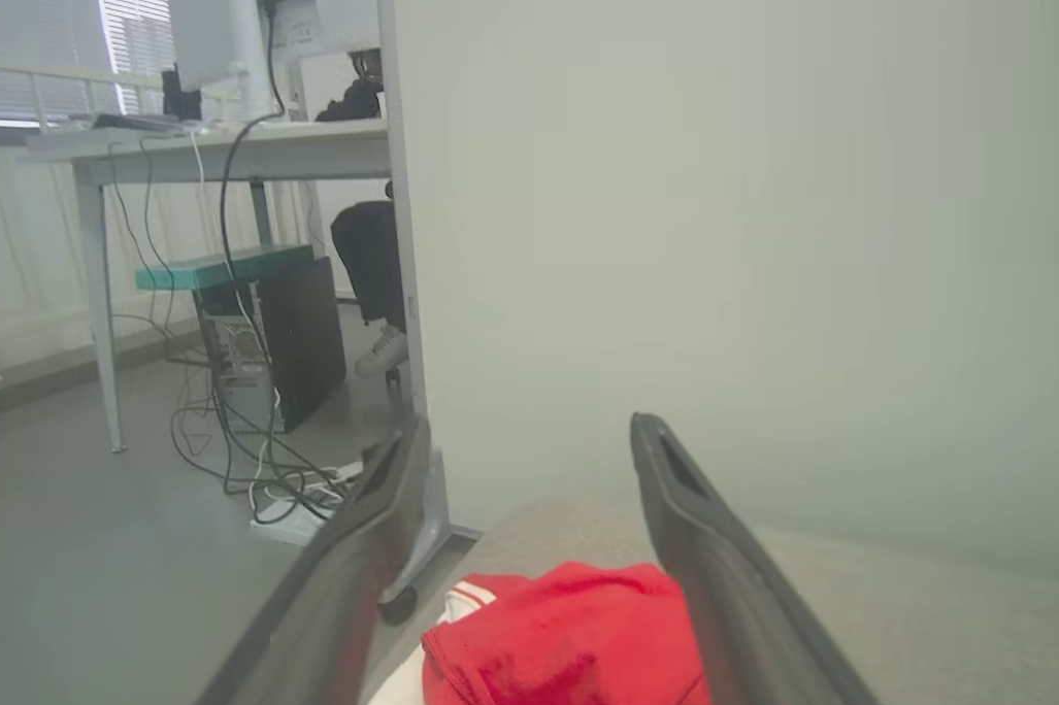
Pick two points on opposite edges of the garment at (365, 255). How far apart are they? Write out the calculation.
Actual span ~ 34.4 cm
Endpoints: (360, 203), (373, 320)
Apparent span = sqrt((373 - 360)**2 + (320 - 203)**2) = 118 px
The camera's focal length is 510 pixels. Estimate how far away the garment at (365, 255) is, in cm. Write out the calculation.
Depth = focal length * actual span / apparent span = 510 * 34.4 / 118 = 148.7 cm
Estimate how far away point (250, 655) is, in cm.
5.8
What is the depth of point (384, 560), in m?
0.079
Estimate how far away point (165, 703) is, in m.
0.708
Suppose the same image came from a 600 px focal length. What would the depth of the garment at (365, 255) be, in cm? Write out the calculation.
Depth = focal length * actual span / apparent span = 600 * 34.4 / 118 = 174.9 cm
